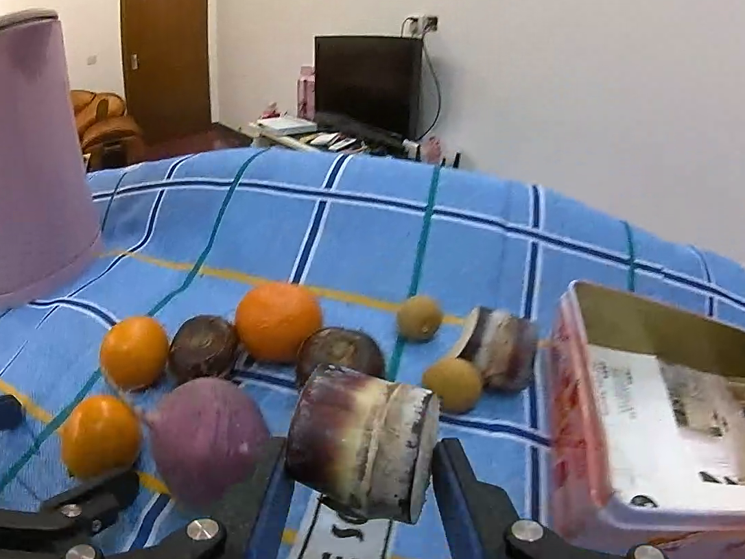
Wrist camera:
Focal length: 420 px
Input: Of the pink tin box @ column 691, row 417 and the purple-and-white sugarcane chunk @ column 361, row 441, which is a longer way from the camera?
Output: the pink tin box
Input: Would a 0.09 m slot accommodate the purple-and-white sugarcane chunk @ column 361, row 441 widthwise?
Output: yes
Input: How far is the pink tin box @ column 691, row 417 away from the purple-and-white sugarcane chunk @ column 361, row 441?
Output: roughly 231 mm
